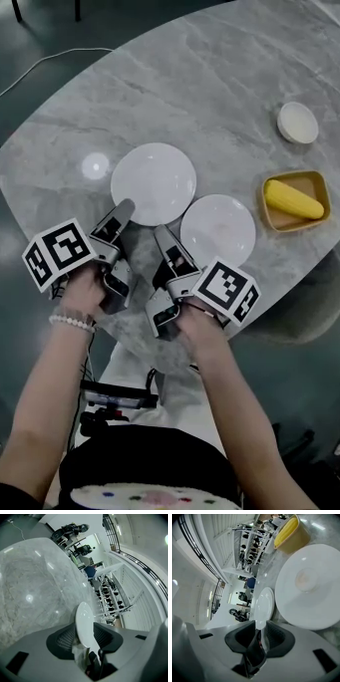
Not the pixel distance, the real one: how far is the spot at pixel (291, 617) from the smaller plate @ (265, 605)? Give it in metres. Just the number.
0.11
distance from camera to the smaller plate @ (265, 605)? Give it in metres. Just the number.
0.18
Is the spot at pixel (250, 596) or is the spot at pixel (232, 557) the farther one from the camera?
spot at pixel (232, 557)
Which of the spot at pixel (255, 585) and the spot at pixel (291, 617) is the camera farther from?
spot at pixel (255, 585)
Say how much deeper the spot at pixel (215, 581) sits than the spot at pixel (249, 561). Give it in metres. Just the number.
2.86
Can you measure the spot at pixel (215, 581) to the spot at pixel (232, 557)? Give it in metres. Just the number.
4.08
